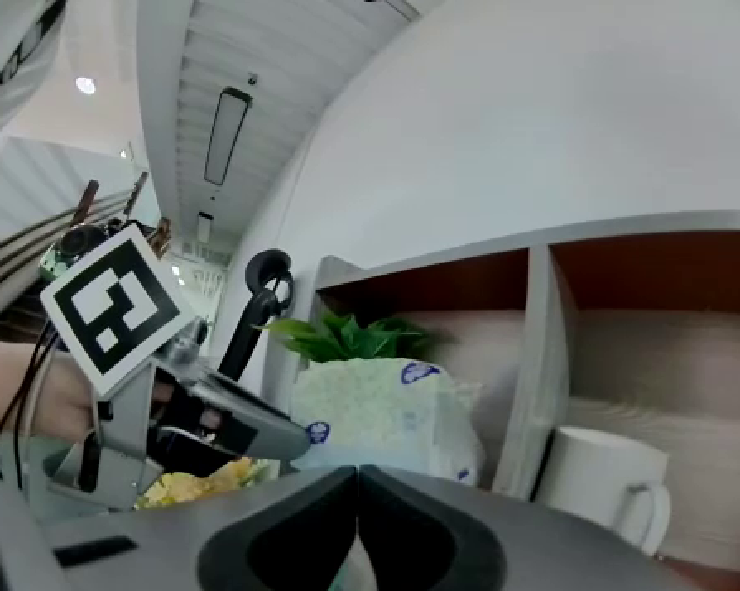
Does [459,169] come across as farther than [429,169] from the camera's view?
No

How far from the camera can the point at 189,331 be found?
0.151 m

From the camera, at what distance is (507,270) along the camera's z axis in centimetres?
18.1

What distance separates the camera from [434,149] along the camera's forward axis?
485mm

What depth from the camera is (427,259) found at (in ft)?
0.690

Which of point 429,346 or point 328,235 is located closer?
point 429,346

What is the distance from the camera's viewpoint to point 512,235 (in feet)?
0.511

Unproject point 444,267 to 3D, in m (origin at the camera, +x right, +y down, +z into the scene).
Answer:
(0.061, -0.024, 0.204)

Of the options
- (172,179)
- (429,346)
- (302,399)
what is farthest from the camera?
(172,179)

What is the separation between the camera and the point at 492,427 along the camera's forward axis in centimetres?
23.3

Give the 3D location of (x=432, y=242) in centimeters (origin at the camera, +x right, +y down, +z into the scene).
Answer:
(10.1, -8.7, 40.6)

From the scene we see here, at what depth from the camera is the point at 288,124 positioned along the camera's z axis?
6.261 ft

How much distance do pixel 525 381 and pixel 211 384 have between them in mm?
185

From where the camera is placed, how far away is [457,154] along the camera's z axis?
425 mm

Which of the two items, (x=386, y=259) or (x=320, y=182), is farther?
(x=320, y=182)

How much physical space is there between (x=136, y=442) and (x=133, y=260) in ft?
0.303

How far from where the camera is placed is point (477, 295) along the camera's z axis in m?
0.250

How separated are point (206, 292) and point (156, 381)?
5490 mm

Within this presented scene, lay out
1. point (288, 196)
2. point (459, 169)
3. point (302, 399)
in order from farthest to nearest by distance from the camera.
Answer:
point (288, 196) → point (459, 169) → point (302, 399)

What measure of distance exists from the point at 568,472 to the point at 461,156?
47.0 cm

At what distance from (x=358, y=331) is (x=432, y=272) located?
0.120 m

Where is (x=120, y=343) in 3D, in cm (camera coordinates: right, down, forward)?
(-11.6, 1.7, 8.3)

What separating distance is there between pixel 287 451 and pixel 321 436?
0.091 ft
